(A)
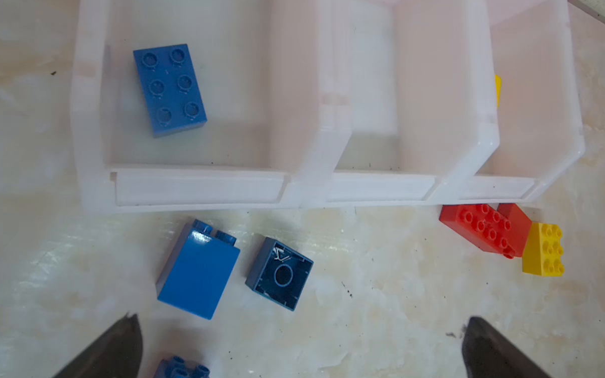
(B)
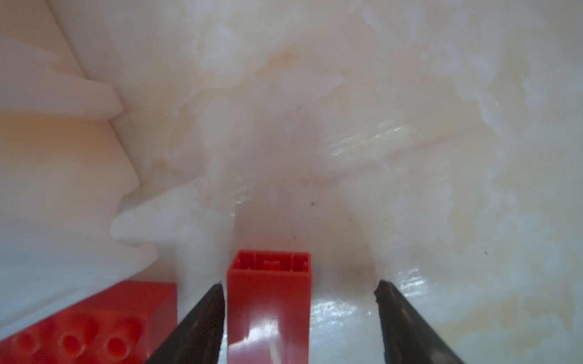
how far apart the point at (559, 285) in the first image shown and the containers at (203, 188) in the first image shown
39.1 centimeters
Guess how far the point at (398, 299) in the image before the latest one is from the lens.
28.7 centimeters
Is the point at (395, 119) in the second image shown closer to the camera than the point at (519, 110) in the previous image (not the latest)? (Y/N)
Y
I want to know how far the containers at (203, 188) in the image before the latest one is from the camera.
18.6 centimeters
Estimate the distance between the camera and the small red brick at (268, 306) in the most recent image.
8.6 centimeters
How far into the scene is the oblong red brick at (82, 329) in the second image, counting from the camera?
8.8 centimeters
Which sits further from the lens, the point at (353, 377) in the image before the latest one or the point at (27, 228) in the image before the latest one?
The point at (353, 377) in the image before the latest one
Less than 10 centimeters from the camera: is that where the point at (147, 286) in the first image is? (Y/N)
N
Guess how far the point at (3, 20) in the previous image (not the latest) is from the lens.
17.9 centimeters
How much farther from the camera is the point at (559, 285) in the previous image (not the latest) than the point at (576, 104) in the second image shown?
28.7 centimeters
